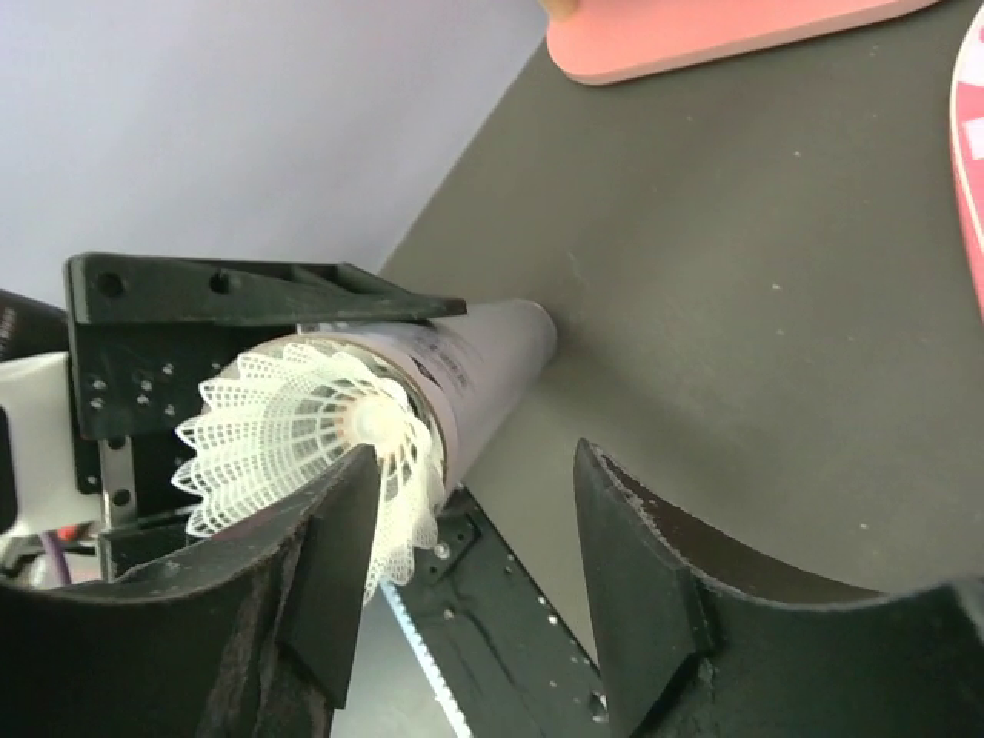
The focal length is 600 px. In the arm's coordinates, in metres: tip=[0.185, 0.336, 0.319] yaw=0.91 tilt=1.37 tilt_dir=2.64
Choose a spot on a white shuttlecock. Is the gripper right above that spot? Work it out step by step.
White shuttlecock: pixel (295, 403)
Going straight down, the gripper lands at: (476, 455)
Offset right in the image ≈ -0.044 m
Offset up in the image ≈ 0.016 m
Image right, in the arm's axes = (cos(yaw), sin(yaw)) = (cos(0.91), sin(0.91)) = (0.614, 0.790)
Image up, in the arm's axes = (-sin(yaw), cos(yaw)) = (-0.790, 0.614)
Move = offset right × image right + offset up × image up = -0.044 × (0.614, 0.790) + 0.016 × (-0.790, 0.614) = (-0.040, -0.025) m
New position = tip + move = (0.185, 0.336) + (-0.040, -0.025) = (0.145, 0.311) m
Length of the move = √((-0.040)² + (-0.025)²) = 0.047 m
Lined up (within 0.02 m)? 0.047 ≥ 0.02, so no
